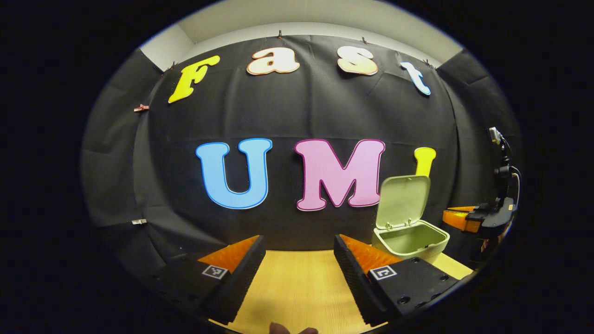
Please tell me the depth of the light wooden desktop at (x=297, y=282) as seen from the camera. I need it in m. 0.436 m
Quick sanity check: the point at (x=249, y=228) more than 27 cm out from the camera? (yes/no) yes
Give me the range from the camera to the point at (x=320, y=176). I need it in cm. 54.5 cm
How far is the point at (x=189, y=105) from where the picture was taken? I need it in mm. 505 mm
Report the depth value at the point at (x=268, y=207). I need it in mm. 568 mm
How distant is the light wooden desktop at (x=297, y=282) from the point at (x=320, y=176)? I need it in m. 0.503 m
